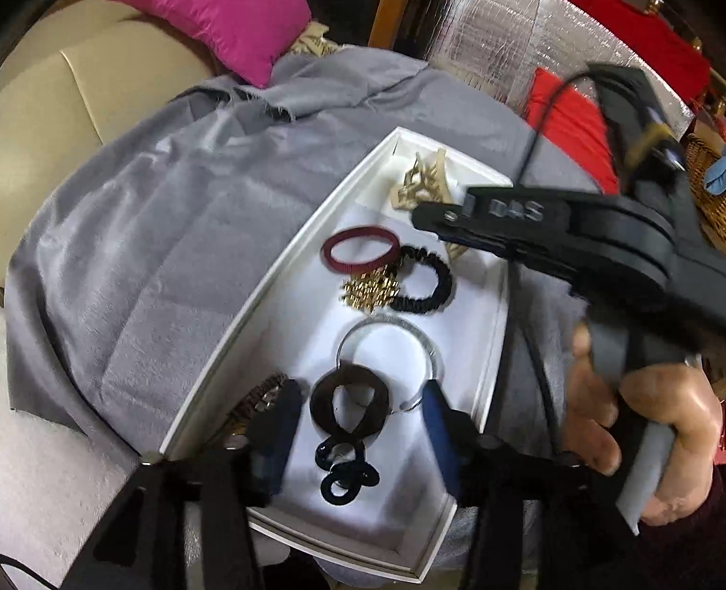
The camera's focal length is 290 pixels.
[request] Quick one: depth of the point at [437, 498]?
A) 13 centimetres B) 23 centimetres C) 7 centimetres
[reply] A
[request] Quick one: depth of the point at [414, 75]?
A) 140 centimetres B) 82 centimetres C) 48 centimetres D) 239 centimetres
[reply] C
[request] Quick one: depth of the point at [197, 183]?
A) 23 centimetres B) 14 centimetres
[reply] A
[request] Quick one: depth of the point at [371, 65]?
A) 45 centimetres B) 82 centimetres C) 150 centimetres D) 274 centimetres
[reply] A
[request] Quick one: depth of the point at [567, 108]?
A) 104 centimetres B) 62 centimetres
[reply] B
[request] Quick one: depth of the point at [115, 250]?
A) 71 centimetres B) 36 centimetres C) 18 centimetres D) 141 centimetres
[reply] C
